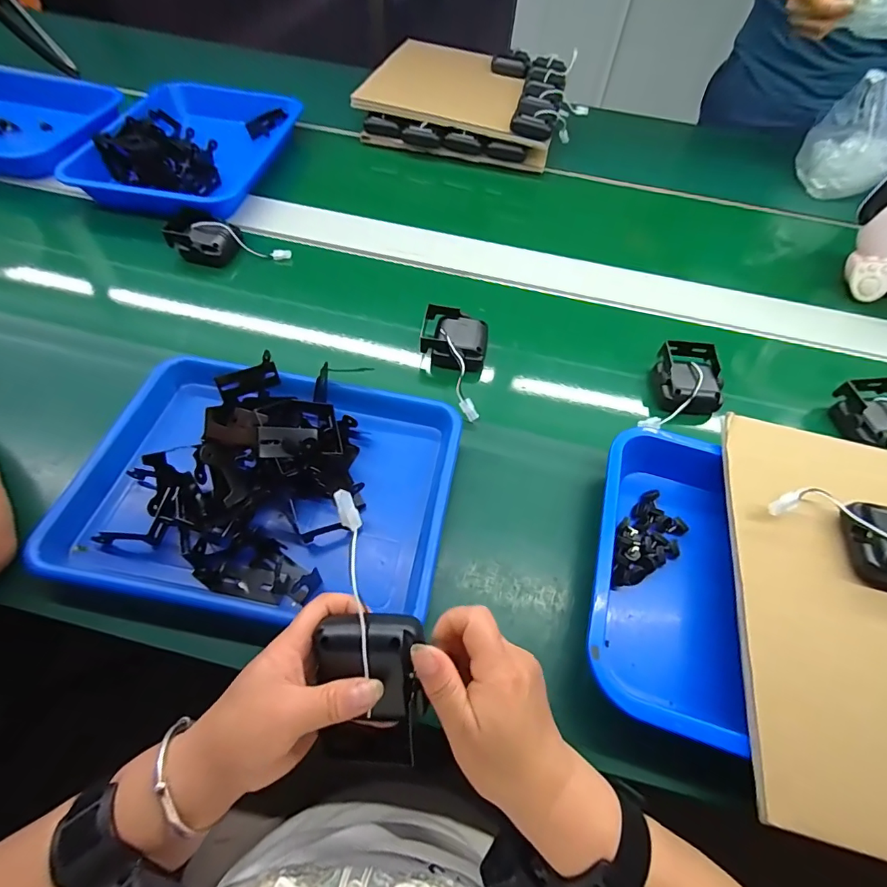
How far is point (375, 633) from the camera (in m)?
0.273
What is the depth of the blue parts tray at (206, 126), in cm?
74.8
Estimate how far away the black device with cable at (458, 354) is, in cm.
54.7
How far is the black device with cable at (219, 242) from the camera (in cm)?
62.9
